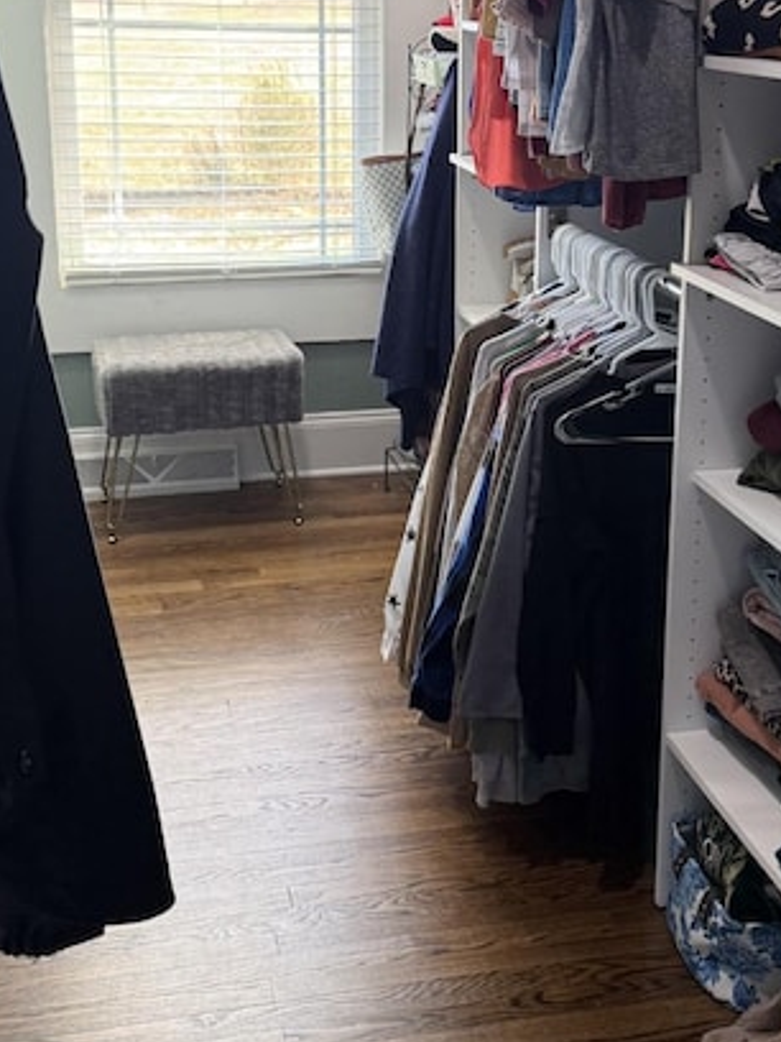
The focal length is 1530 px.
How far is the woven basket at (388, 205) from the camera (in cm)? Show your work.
Endpoints: (381, 154), (389, 255)
Actual size ≈ 28.7 cm
Size in the image = √((389 - 381)² + (255 - 154)²) = 101 px
Distance = focal length × actual size / size in the image = 1530 × 28.7 / 101 = 434.8 cm
